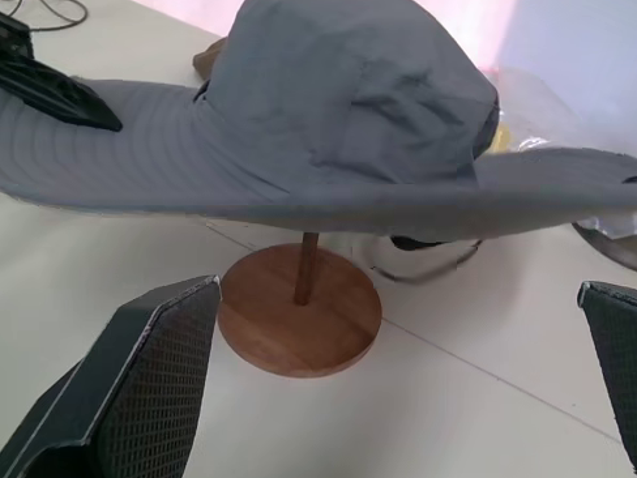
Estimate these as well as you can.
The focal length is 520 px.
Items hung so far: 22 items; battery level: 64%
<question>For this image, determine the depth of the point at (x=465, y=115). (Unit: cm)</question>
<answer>Approximately 24.2 centimetres.</answer>
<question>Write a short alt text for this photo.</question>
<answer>A robot gripper's view of a wide-brimmed grey hat on a wooden stand on a pale surface.</answer>
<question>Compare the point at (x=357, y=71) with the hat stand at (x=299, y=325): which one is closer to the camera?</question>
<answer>The point at (x=357, y=71).</answer>
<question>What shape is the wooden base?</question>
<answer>Round, like a disc</answer>
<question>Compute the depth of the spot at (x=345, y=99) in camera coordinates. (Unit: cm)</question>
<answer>Approximately 24.5 centimetres.</answer>
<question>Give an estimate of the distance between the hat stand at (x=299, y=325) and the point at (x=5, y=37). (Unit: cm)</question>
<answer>Approximately 27.0 centimetres.</answer>
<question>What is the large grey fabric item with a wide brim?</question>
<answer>A sun hat</answer>
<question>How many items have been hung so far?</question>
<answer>22 items</answer>
